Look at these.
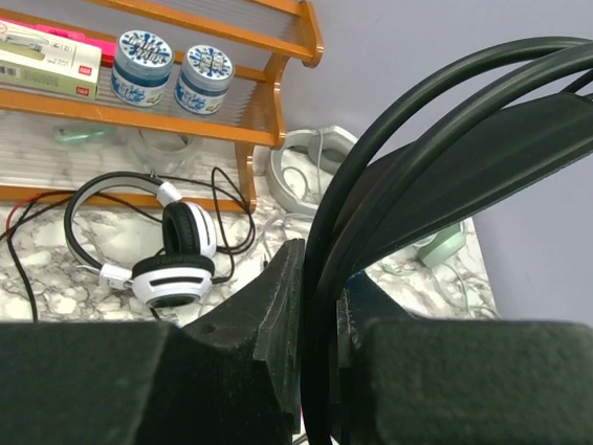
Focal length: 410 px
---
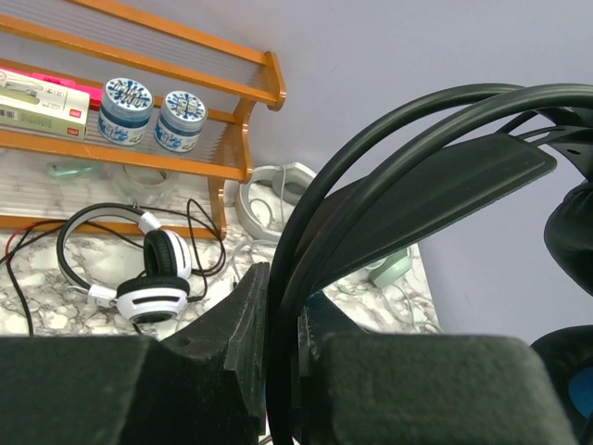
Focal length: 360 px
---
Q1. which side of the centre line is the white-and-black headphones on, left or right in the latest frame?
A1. Left.

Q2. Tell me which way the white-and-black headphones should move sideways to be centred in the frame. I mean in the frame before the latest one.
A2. Right.

